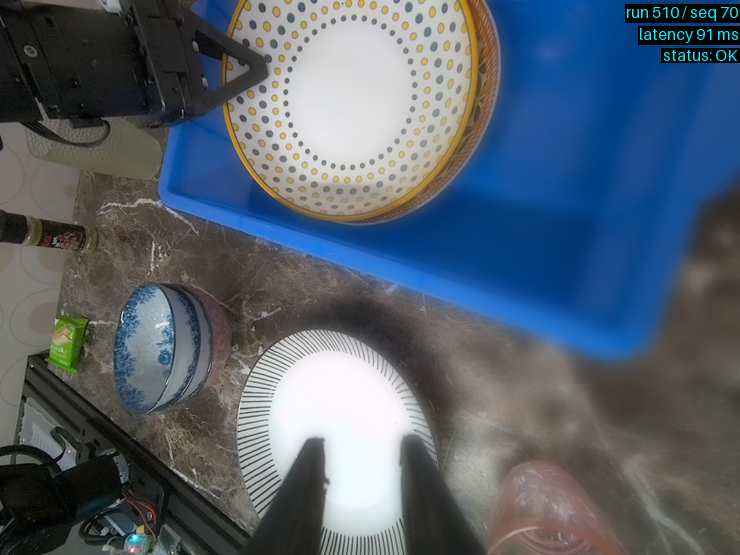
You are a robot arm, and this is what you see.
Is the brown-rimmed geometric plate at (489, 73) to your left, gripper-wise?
no
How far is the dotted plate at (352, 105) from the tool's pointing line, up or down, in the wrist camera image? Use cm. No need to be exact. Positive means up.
9
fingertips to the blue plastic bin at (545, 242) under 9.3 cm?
no
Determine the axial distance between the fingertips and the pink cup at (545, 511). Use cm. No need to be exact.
4
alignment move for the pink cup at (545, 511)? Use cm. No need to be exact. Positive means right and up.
[10, -10]
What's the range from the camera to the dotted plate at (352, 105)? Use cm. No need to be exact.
27
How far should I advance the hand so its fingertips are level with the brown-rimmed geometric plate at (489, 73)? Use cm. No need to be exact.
19
